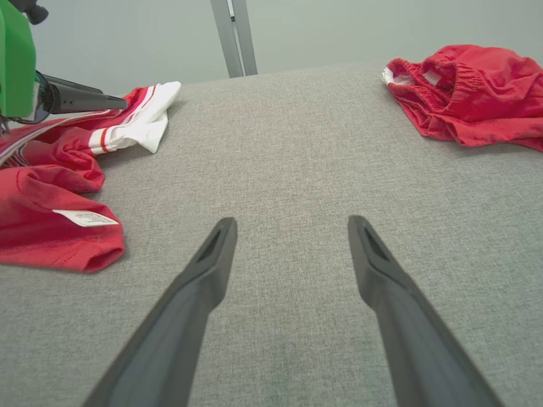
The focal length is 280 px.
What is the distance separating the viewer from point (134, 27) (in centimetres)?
64.8

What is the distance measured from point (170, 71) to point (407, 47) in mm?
612

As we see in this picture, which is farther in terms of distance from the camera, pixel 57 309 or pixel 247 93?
pixel 247 93

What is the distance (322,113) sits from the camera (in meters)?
0.299

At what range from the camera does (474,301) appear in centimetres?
15.5

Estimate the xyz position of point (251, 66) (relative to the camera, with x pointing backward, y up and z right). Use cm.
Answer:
(-72.3, 35.7, -5.2)

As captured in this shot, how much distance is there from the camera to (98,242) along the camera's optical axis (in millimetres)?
196

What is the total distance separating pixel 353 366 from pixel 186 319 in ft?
0.377

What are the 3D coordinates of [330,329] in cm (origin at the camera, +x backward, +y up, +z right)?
(-15.7, -7.2, 3.3)

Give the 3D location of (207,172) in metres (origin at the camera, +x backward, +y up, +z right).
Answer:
(-0.251, 0.028, -0.057)

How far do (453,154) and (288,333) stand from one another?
201 millimetres

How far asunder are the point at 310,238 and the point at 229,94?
261 mm

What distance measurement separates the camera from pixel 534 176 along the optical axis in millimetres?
207

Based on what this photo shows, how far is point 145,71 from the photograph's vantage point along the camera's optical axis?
2.348 feet

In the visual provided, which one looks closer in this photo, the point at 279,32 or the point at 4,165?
the point at 4,165

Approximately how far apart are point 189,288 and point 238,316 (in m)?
0.101

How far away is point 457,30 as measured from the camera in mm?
666

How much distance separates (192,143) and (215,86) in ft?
0.553

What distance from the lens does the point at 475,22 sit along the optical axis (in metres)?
0.652

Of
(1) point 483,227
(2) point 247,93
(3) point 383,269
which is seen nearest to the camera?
(3) point 383,269

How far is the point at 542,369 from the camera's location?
0.432 ft

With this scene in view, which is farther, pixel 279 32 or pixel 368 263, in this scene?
pixel 279 32

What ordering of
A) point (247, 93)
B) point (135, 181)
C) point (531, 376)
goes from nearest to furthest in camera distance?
point (531, 376)
point (135, 181)
point (247, 93)
